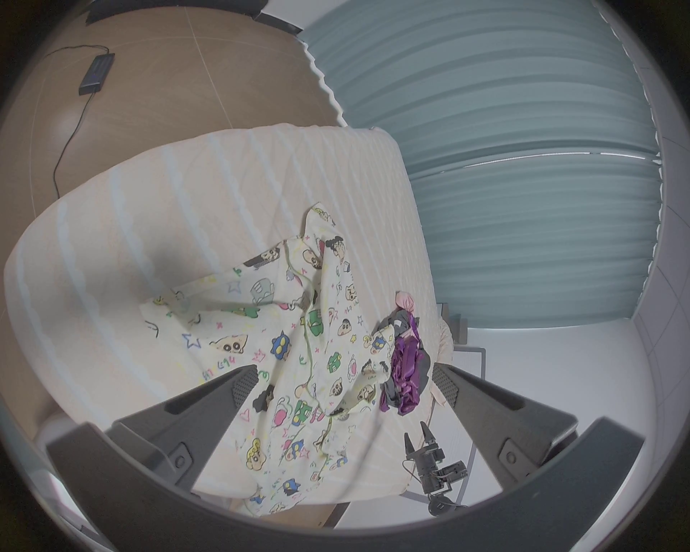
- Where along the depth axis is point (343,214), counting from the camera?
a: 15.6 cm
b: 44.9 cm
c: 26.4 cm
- b
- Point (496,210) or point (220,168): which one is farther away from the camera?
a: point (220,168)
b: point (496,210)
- b
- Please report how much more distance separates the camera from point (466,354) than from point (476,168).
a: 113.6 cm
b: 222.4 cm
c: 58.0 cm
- c
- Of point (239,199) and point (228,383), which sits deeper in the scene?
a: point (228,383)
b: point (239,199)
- b
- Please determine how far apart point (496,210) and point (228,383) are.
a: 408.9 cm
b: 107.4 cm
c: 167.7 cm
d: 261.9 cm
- c
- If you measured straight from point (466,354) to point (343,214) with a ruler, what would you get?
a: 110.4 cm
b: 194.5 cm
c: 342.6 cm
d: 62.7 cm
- b
